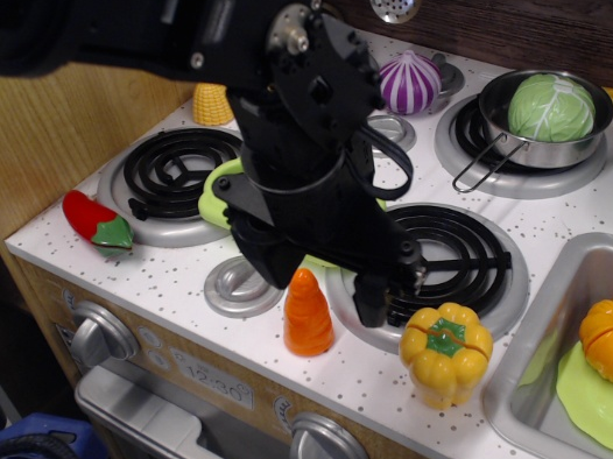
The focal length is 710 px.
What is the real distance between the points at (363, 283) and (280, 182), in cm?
6.6
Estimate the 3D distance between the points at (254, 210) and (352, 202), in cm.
4.3
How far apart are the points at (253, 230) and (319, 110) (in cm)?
10.9
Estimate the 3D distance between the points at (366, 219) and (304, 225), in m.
0.028
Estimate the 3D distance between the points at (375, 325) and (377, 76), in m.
0.132
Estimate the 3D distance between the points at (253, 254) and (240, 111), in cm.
10.4
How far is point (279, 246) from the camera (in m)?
0.345
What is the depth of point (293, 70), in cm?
20.6
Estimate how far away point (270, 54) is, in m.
0.198
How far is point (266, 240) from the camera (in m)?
0.326
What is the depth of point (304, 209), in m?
0.275
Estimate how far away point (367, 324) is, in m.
0.342
